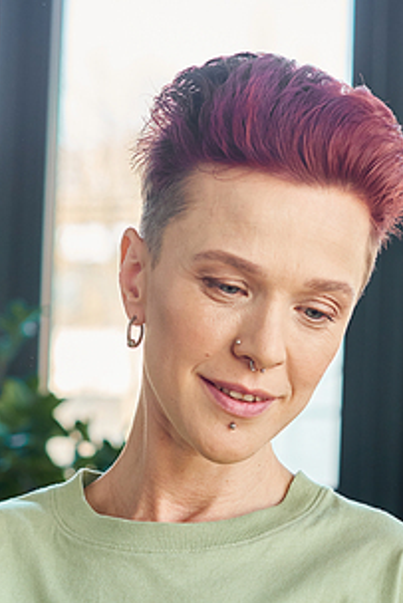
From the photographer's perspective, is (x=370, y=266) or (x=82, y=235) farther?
(x=82, y=235)

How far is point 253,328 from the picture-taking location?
3.61 feet

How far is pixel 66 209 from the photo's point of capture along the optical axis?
3208 millimetres

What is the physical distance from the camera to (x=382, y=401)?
2.94 metres

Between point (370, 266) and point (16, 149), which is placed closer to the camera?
point (370, 266)

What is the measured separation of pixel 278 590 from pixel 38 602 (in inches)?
8.1

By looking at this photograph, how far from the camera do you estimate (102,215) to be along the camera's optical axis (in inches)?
126

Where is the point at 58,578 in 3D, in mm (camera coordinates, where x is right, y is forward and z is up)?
(-123, 1136, -239)

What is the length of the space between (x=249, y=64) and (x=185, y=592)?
451 millimetres

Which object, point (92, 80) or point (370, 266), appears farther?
point (92, 80)

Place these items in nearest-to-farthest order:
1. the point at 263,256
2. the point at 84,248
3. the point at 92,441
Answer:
1. the point at 263,256
2. the point at 92,441
3. the point at 84,248

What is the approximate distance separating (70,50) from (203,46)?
1.05 feet

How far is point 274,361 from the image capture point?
3.61 ft

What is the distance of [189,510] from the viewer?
46.9 inches

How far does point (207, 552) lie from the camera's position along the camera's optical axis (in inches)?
44.1

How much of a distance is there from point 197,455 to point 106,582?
14 centimetres

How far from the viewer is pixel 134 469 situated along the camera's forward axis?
4.03 ft

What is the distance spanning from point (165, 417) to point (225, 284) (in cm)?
16

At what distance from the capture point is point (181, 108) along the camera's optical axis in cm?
116

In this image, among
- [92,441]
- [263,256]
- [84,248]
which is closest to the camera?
[263,256]

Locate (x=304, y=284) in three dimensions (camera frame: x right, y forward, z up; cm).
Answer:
(8, 110, 1)

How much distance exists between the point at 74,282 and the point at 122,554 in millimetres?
2072

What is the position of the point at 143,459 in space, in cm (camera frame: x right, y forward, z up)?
(-5, 122, -14)
